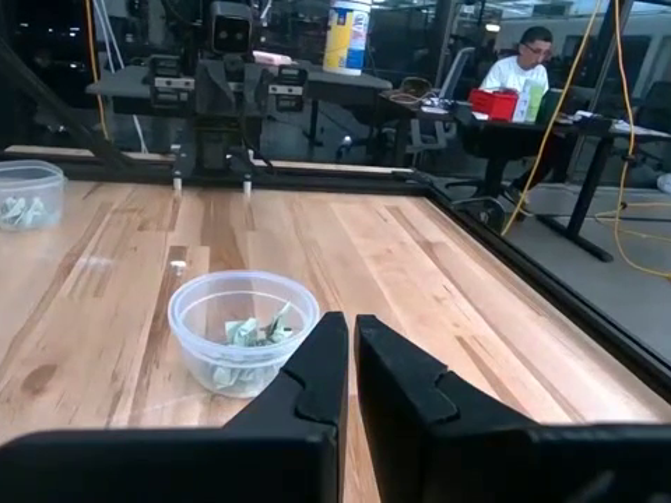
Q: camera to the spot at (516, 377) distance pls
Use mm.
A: Close to 376 millimeters.
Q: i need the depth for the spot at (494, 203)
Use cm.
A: 72.9 centimeters, roughly.
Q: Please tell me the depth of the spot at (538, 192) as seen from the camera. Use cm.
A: Approximately 374.0 centimeters.
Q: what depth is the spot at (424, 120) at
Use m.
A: Estimated at 2.702 meters.
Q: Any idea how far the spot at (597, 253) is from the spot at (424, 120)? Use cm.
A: Roughly 149.8 centimeters in a straight line.
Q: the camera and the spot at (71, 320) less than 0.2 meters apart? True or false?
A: False
